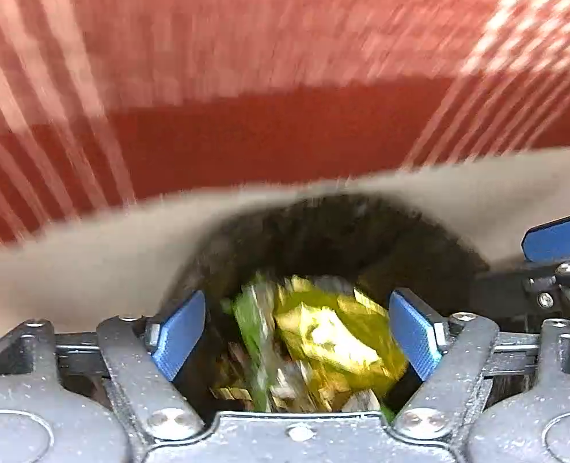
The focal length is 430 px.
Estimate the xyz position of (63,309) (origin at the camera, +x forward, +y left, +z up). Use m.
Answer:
(0.447, 0.256, -0.095)

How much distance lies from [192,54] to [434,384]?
97 mm

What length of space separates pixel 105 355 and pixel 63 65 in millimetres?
74

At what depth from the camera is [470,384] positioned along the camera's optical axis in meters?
0.066

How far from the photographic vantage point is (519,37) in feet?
0.407

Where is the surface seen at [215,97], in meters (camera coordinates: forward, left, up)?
(0.125, 0.022, 0.040)

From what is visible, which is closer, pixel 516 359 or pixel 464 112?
pixel 516 359

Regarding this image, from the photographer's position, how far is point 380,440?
0.053 meters

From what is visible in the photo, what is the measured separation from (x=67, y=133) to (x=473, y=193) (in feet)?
1.131

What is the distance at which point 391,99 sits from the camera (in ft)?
0.481

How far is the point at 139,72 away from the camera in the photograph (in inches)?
4.20

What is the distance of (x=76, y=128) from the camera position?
11.9 cm

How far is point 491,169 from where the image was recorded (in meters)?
0.326

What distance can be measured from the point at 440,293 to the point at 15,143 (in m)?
0.314

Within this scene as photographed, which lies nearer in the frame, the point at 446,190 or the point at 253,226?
the point at 253,226

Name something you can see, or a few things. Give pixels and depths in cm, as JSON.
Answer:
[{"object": "dark round bin", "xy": [338, 227], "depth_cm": 33.7}]

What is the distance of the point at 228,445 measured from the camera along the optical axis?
5.2cm

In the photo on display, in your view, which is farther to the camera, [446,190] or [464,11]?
[446,190]
